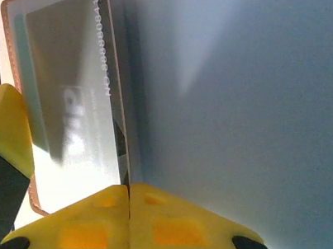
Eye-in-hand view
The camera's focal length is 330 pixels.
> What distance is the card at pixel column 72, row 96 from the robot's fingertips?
46mm from the fingertips.
